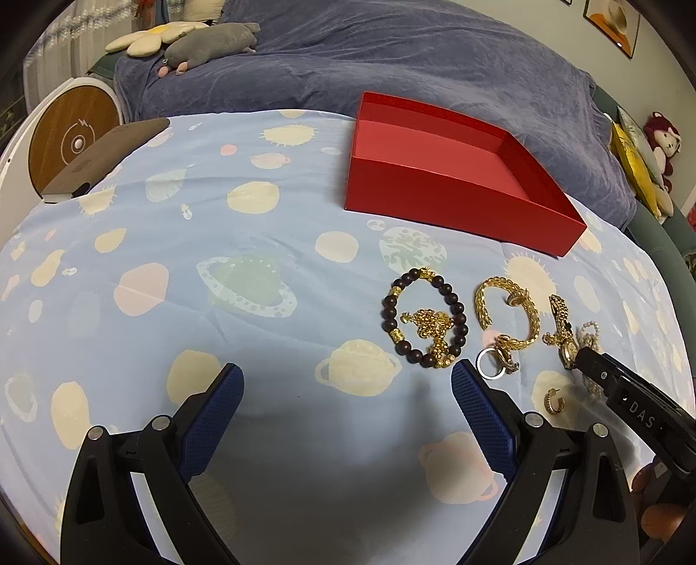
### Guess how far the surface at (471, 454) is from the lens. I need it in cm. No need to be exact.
~12 cm

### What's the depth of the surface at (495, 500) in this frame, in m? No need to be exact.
~0.10 m

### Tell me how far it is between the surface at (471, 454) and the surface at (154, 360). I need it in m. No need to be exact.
~0.18 m

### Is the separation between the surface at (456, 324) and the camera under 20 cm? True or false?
True

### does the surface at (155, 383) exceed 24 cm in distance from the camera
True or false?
False

